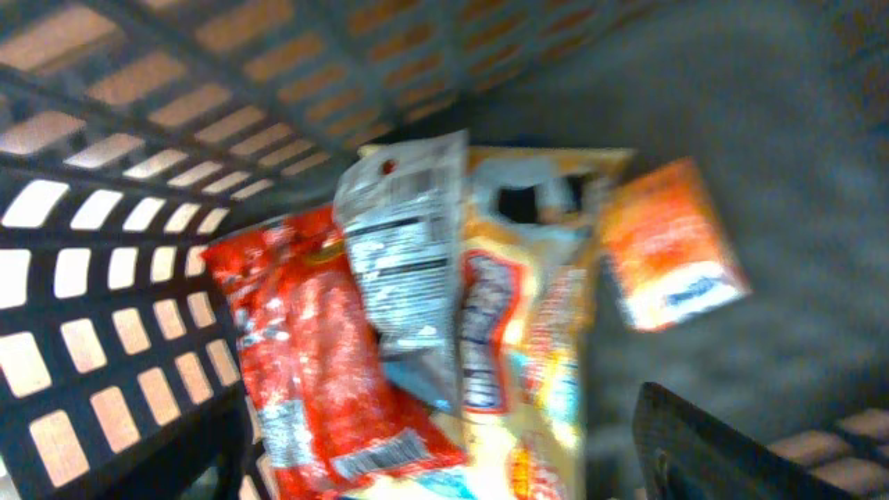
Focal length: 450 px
With the camera at the origin and axes x forward, y right, z up, what are the coordinates of the packet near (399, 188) in inches?
Answer: [8.4, -0.9, 1.2]
